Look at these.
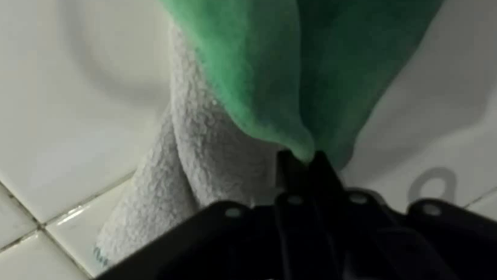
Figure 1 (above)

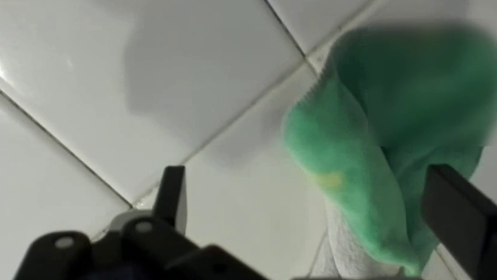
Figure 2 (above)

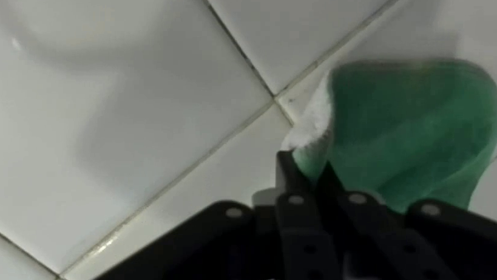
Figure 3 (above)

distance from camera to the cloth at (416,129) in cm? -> 19.4
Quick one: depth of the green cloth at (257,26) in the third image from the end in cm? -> 12.7
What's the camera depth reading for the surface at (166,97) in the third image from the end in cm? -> 15.7
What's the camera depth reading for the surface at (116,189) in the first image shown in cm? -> 16.7
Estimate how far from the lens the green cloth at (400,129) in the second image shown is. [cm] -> 23.0
